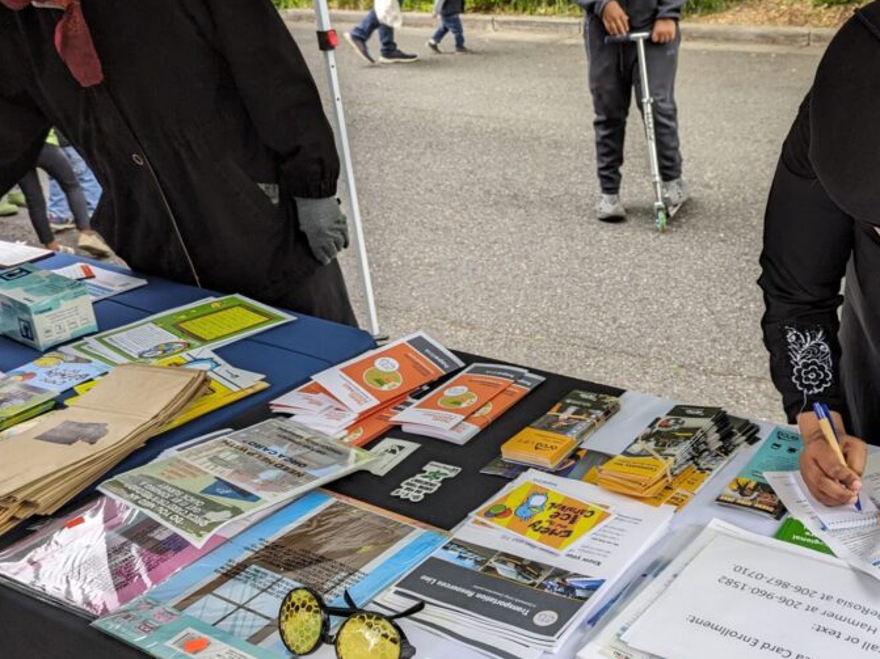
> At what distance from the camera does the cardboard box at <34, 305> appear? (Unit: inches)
From the lens, the cardboard box at <34, 305> is about 82.4 inches away.
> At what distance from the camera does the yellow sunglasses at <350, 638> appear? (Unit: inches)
From the lens, the yellow sunglasses at <350, 638> is about 53.8 inches away.
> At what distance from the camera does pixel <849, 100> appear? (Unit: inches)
From the lens, pixel <849, 100> is about 54.5 inches away.
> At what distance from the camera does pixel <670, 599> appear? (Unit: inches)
From the lens, pixel <670, 599> is about 57.4 inches away.
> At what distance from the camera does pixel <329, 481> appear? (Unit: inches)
From the lens, pixel <329, 481> is about 67.2 inches away.
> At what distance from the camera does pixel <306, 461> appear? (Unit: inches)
From the lens, pixel <306, 461> is about 68.6 inches away.
